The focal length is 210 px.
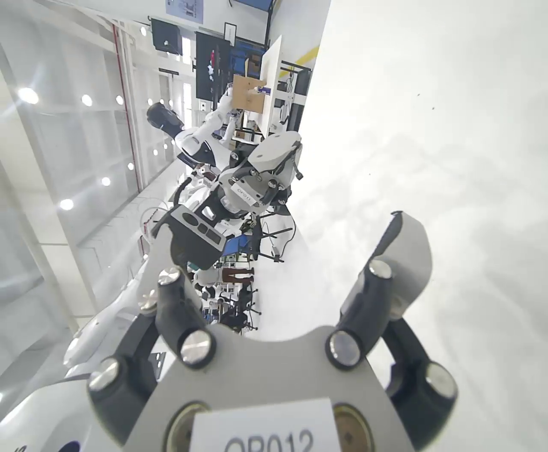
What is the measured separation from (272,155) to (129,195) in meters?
6.166

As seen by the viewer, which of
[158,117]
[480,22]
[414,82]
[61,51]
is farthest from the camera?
[61,51]

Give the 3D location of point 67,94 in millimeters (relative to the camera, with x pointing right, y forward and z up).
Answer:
(-3812, 3444, 2204)

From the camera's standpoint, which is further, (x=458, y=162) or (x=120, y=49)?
(x=120, y=49)

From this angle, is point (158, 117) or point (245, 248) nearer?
point (158, 117)

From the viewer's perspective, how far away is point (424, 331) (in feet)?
0.574

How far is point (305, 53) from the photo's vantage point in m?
2.267

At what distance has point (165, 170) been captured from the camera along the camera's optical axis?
5.659m

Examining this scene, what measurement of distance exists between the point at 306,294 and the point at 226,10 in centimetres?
541.3

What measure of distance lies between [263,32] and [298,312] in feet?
17.716

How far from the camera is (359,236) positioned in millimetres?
268

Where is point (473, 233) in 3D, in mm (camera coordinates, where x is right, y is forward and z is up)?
(151, 148, -14)

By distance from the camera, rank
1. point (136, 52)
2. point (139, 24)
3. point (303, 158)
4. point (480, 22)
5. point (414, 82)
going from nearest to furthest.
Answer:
point (480, 22)
point (414, 82)
point (303, 158)
point (139, 24)
point (136, 52)

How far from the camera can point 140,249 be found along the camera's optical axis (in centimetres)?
512.9

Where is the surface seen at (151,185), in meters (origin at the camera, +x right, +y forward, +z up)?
(-3.433, 5.245, 0.852)

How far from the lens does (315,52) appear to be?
1.991 metres

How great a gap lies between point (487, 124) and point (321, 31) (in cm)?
247.2

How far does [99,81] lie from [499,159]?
6.033m

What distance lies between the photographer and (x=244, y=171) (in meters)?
0.218

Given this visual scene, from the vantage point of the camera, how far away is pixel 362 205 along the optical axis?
268 millimetres

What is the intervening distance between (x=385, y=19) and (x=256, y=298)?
447.2 centimetres

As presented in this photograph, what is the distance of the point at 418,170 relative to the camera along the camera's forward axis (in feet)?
0.639
